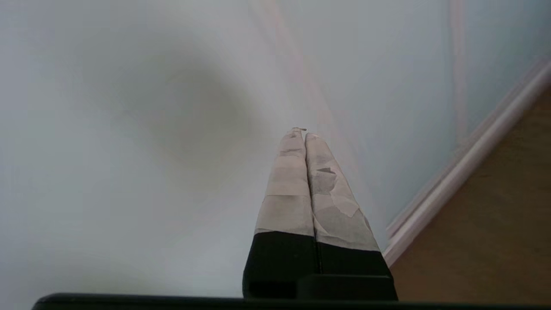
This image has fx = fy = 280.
What distance separates point (x=397, y=249) from the camera (metres)? Round it.
0.92
What distance separates point (x=411, y=236) from the camera (metres)? Round it.
0.92
Give an estimate of the distance between point (x=411, y=236) and point (x=397, y=249). Use metres. Round it.
0.06
